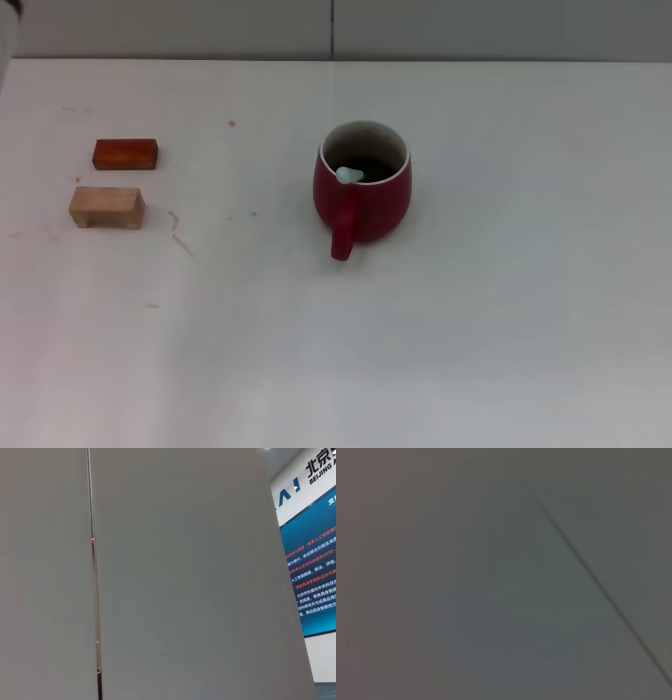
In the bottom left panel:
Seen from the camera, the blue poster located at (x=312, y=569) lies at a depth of 6.10 meters.
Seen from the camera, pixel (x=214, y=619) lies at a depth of 0.55 meters.
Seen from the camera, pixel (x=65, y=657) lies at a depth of 0.44 meters.
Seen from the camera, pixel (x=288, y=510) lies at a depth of 6.46 meters.
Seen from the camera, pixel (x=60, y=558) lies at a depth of 0.48 meters.
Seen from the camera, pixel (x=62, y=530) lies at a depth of 0.49 meters.
